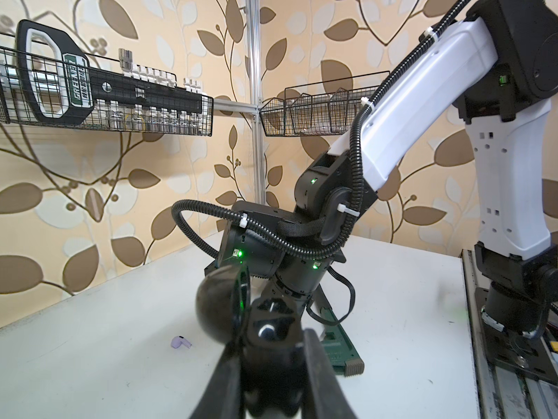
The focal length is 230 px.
Checking the point at 199,193 against the point at 6,89, the one with less depth is the point at 6,89.
The camera's distance to the point at 455,210 comes out to 665 mm.
The distance from the camera to the point at 148,328 is 414 mm.
The distance from the camera to the point at 244,76 is 897 mm.
The point at 53,341 is at a depth of 390 mm.
The depth of the point at 309,320 is 424 mm.
